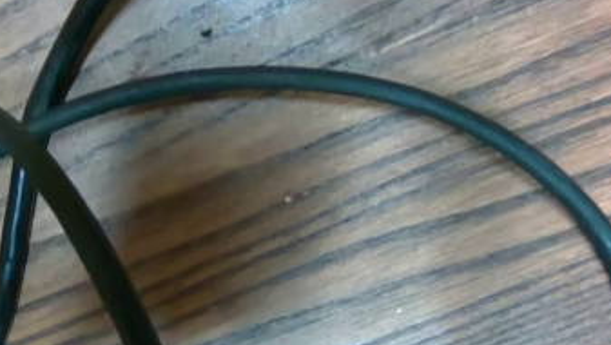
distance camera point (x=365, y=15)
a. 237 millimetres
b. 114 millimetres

b

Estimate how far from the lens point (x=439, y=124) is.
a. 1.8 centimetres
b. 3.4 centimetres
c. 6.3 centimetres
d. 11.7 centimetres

d

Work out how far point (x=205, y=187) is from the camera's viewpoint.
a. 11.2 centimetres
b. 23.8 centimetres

a

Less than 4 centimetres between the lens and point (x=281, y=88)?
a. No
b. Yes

a

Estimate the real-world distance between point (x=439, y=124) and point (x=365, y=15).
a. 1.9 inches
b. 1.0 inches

b

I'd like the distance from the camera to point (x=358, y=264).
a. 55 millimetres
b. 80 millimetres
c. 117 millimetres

c

